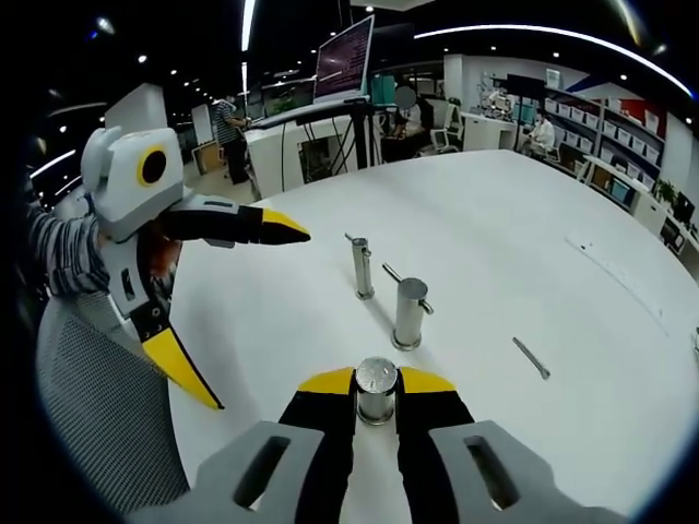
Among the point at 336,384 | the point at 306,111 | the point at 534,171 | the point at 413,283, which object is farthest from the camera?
the point at 534,171

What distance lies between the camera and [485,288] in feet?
0.73

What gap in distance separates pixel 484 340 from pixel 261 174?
1953mm

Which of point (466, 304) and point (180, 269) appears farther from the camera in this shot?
point (180, 269)

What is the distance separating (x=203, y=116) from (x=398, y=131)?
4.65 metres

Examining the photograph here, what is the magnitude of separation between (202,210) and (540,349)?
321mm

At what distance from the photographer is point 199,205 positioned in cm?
15.7

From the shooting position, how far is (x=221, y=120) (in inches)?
92.79

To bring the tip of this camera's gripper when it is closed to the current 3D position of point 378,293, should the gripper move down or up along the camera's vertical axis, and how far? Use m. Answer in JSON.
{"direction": "up", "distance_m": 0.036}

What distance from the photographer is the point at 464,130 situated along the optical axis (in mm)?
2764

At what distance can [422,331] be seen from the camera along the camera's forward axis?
0.19m

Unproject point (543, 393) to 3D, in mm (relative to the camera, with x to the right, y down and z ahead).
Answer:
(149, 105, 126)

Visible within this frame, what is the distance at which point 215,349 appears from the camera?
183mm

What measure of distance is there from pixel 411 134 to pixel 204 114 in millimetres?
4779

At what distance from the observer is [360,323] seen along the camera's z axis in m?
0.20

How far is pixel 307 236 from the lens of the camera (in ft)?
0.68

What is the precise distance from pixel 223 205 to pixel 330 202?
0.791 ft

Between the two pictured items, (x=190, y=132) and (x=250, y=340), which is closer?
(x=250, y=340)

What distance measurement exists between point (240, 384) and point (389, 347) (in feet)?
0.43

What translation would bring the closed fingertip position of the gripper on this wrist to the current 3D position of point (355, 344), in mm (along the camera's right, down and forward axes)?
(-11, 3, 62)

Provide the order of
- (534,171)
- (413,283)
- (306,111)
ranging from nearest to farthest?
(413,283) → (306,111) → (534,171)

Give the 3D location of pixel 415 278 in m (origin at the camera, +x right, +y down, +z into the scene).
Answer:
(0.034, 0.008, 0.149)

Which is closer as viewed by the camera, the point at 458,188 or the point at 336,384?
the point at 336,384

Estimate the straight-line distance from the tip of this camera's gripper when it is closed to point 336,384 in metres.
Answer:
0.04

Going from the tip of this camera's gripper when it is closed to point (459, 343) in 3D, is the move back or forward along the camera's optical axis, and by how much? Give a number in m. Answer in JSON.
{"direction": "forward", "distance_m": 0.053}

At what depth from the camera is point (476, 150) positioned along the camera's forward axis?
9.054ft

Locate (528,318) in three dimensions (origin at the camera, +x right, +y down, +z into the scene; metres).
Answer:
(0.165, 0.051, 0.186)
